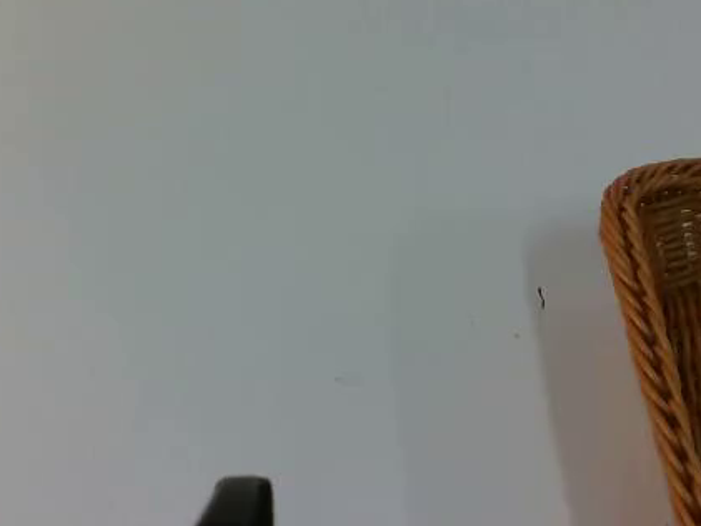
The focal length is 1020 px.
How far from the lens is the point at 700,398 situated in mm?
454

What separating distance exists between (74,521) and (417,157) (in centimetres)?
26.6

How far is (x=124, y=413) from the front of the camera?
1.492 ft

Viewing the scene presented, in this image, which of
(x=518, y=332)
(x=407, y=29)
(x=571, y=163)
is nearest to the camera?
(x=518, y=332)

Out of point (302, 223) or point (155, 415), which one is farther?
point (302, 223)

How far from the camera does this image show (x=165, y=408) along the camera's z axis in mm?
457

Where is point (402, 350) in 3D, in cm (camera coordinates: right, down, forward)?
(2.4, 4.1, 47.9)

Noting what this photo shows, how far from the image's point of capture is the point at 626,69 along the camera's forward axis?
61.5cm

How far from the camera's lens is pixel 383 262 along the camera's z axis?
0.514m

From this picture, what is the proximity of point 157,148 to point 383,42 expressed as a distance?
160 mm

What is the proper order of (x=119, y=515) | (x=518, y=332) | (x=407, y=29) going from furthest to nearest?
(x=407, y=29), (x=518, y=332), (x=119, y=515)

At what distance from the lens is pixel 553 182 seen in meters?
0.553

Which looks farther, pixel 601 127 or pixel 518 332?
pixel 601 127

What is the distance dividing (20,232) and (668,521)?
33.9cm

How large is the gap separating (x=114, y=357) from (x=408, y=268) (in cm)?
15.1

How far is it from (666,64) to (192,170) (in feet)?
0.945

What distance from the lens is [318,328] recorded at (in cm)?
48.7

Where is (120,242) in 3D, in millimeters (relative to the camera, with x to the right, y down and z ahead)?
(-118, -11, 520)

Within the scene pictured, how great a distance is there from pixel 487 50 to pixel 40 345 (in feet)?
1.049

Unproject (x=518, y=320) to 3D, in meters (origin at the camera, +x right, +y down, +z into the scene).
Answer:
(0.080, 0.027, 0.492)

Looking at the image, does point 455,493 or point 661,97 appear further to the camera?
point 661,97

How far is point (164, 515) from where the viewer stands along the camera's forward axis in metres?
0.424

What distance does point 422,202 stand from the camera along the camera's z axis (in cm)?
54.1
